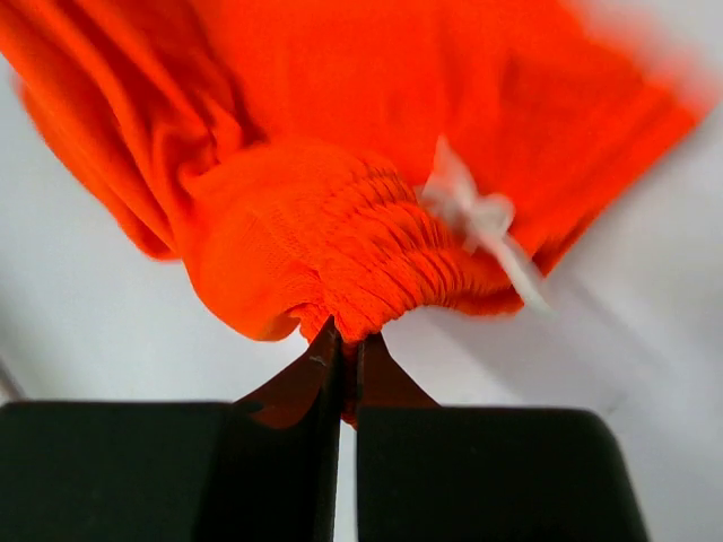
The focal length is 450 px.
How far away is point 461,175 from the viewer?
24.9cm

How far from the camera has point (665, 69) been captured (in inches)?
9.02

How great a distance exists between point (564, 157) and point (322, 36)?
158mm

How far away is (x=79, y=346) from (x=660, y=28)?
0.502 meters

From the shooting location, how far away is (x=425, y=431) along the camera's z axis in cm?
3.3

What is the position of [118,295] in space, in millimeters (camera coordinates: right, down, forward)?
(-222, 24, 386)

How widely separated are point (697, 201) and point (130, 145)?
0.318m

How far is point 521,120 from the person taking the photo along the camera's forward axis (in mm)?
248

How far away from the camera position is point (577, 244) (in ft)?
0.835

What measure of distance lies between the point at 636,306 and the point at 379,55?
0.206 m

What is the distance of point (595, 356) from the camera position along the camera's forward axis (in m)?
0.255

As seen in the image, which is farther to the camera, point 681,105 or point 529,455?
point 681,105

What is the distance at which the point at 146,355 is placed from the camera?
1.246 ft

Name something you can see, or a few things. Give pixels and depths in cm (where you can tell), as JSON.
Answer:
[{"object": "white drawstring", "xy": [481, 221], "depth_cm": 22.9}, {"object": "gathered elastic waistband", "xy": [362, 247]}]

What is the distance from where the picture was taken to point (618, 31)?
23.4 cm

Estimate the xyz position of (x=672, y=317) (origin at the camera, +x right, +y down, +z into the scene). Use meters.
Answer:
(0.165, 0.027, 0.240)

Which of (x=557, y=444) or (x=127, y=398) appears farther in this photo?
(x=127, y=398)

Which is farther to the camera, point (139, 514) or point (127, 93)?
point (127, 93)
